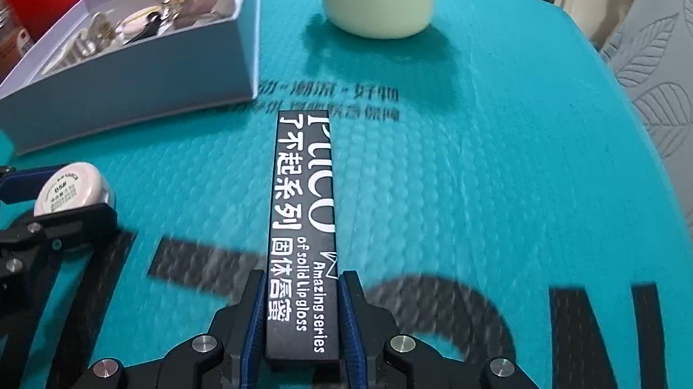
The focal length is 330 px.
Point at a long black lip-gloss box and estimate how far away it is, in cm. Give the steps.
Position in the image: (305, 223)
Edge pixels: (269, 236), (335, 236)
Span in the image = 335 − 269 = 66 px
Real span ≈ 2.4 cm
Distance from the camera = focal length × real span / span in the image = 330 × 2.4 / 66 = 12.0 cm
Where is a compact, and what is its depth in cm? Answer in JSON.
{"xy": [73, 188], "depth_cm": 14.4}
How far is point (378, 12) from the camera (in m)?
0.21
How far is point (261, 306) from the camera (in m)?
0.10
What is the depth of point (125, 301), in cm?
13.0
